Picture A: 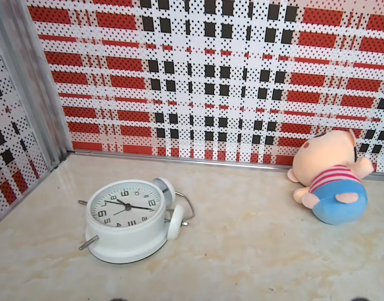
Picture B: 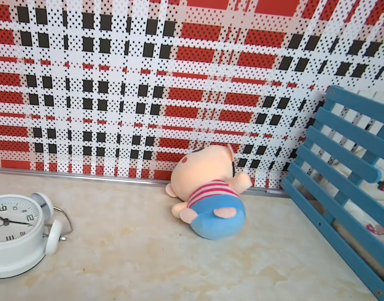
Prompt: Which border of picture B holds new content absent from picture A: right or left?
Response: right

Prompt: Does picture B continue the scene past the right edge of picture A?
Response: yes

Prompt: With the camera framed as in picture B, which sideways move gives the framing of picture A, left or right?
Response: left

